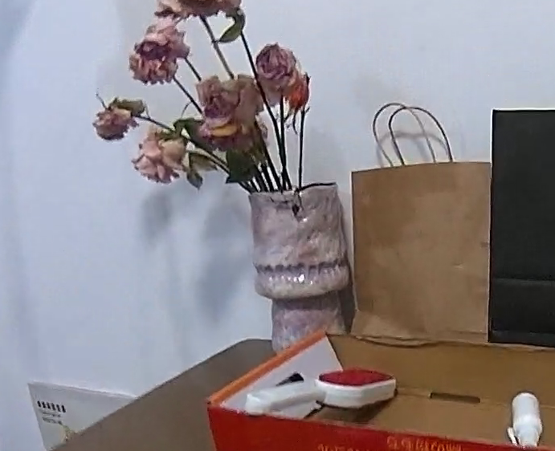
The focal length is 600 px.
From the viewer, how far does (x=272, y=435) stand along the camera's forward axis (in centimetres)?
48.5

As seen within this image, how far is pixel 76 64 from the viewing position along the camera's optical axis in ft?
3.93

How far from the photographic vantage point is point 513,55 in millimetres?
735

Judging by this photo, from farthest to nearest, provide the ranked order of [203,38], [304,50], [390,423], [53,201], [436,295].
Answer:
1. [53,201]
2. [203,38]
3. [304,50]
4. [436,295]
5. [390,423]

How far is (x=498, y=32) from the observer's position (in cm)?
74.2

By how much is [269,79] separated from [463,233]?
308 mm

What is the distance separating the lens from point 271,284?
82.7 centimetres

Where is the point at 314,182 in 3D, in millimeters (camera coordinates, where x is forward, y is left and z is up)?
(920, -55, 66)

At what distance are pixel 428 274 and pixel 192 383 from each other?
353mm

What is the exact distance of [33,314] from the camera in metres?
1.40

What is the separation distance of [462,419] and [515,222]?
0.784 feet

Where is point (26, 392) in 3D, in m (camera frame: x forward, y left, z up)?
(1.485, 0.697, -0.398)

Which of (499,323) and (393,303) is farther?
(393,303)

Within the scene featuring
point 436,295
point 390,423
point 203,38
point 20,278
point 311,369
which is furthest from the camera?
point 20,278

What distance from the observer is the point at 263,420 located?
48.8cm

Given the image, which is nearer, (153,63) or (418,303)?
(418,303)

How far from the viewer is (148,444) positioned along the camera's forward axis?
621 mm

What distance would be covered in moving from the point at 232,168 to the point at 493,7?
0.42m

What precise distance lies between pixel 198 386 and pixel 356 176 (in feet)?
1.19

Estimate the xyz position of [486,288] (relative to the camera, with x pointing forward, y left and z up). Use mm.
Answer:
(707, -257, -74)

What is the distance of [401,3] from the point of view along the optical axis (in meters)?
0.81

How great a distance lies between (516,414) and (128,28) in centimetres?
97.6

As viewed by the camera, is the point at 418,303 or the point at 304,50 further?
the point at 304,50
